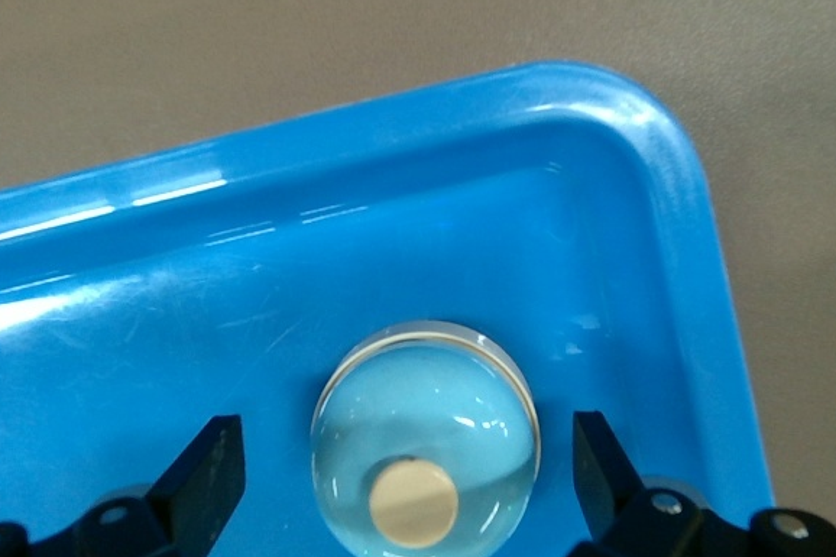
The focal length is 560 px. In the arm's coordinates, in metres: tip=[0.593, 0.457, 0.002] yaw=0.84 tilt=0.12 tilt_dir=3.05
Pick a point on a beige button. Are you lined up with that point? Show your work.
Beige button: pixel (414, 495)
Where the gripper would land: (407, 423)
Error right in the image ≈ 0.005 m
Error up in the image ≈ -0.003 m
Image right, in the arm's axes = (cos(yaw), sin(yaw)) = (cos(0.84), sin(0.84)) = (0.667, 0.745)
Image up, in the arm's axes = (-sin(yaw), cos(yaw)) = (-0.745, 0.667)
Move = error right × image right + error up × image up = 0.005 × (0.667, 0.745) + (-0.003) × (-0.745, 0.667) = (0.006, 0.002) m
Goal = tip + move = (0.593, 0.457) + (0.006, 0.002) = (0.599, 0.459) m
Length of the move = √(0.006² + 0.002²) = 0.006 m
Lined up (within 0.02 m)? 0.006 < 0.02, so yes
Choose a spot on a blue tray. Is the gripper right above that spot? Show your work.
Blue tray: pixel (167, 290)
Where the gripper would land: (407, 423)
Error right in the image ≈ -0.074 m
Error up in the image ≈ 0.039 m
Image right, in the arm's axes = (cos(yaw), sin(yaw)) = (cos(0.84), sin(0.84)) = (0.667, 0.745)
Image up, in the arm's axes = (-sin(yaw), cos(yaw)) = (-0.745, 0.667)
Move = error right × image right + error up × image up = -0.074 × (0.667, 0.745) + 0.039 × (-0.745, 0.667) = (-0.078, -0.029) m
Goal = tip + move = (0.593, 0.457) + (-0.078, -0.029) = (0.515, 0.428) m
Length of the move = √((-0.078)² + (-0.029)²) = 0.083 m
Lined up (within 0.02 m)? 0.083 ≥ 0.02, so no
